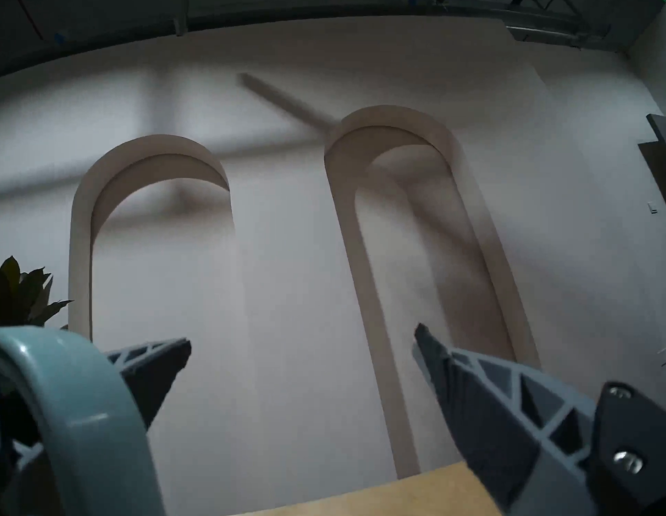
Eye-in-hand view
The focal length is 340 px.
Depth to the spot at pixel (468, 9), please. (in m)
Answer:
2.36m.
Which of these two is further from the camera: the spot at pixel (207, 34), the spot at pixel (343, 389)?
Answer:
The spot at pixel (207, 34).
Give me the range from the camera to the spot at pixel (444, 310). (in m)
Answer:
1.77m.
